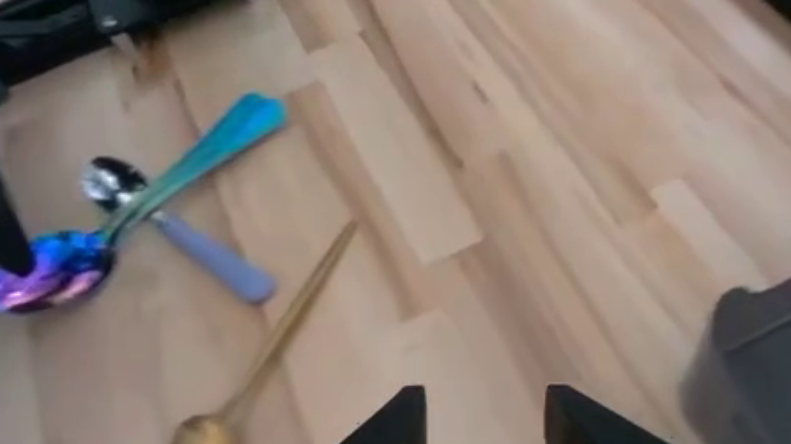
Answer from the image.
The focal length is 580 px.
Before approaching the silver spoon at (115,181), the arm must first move 22 cm to the left and 0 cm up.
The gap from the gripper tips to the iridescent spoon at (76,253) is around 33 cm.
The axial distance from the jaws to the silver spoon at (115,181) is 28 cm.
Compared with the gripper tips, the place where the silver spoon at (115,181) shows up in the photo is higher.
